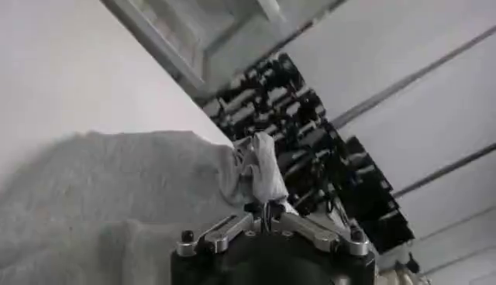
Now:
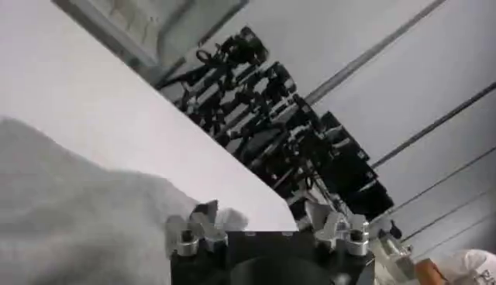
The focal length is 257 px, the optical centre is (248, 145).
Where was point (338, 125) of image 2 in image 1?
[363, 151]
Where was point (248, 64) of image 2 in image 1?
[284, 90]
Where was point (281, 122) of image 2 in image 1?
[308, 144]
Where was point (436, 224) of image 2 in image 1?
[459, 265]
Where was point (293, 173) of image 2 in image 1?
[314, 194]
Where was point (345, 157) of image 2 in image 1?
[367, 184]
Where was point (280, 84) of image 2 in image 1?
[310, 109]
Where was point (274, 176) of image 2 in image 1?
[296, 196]
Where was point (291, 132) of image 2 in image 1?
[316, 154]
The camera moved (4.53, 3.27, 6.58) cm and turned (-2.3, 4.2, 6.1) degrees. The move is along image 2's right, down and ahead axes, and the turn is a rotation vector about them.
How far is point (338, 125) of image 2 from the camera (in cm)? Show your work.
Same point in image 1: (363, 151)
Lens distortion: small
Without the rotation = (363, 151) rotated by (2.3, -4.2, -6.1) degrees = (341, 130)
Shift in y = 130 - 125 = 5 px, too small to triangulate
Estimated depth ≈ 197.5 cm
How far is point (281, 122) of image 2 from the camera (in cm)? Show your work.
Same point in image 1: (308, 144)
Lens distortion: small
Without the rotation = (308, 144) rotated by (2.3, -4.2, -6.1) degrees = (288, 128)
Shift in x = 288 - 281 = 7 px, too small to triangulate
Estimated depth ≈ 148.9 cm
